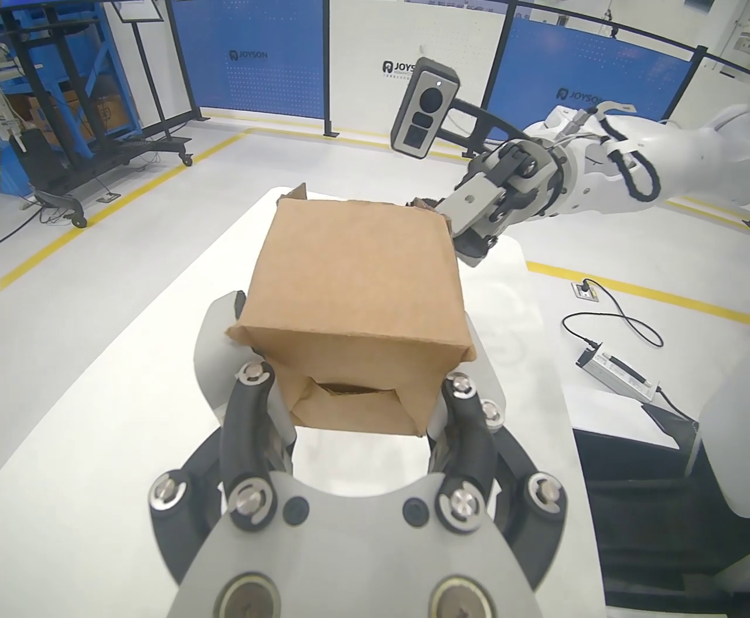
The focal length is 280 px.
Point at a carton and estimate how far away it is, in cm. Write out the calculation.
Position in the image: (351, 275)
Endpoints: (244, 307), (467, 324)
Size in pixels = sqrt((467 - 244)^2 + (324 - 307)^2) = 224 px
True size ≈ 7.3 cm
Distance = focal length * true size / size in pixels = 280 * 7.3 / 224 = 9.1 cm
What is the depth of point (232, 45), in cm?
246.0
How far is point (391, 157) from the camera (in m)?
2.573
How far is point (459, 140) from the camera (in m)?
0.254
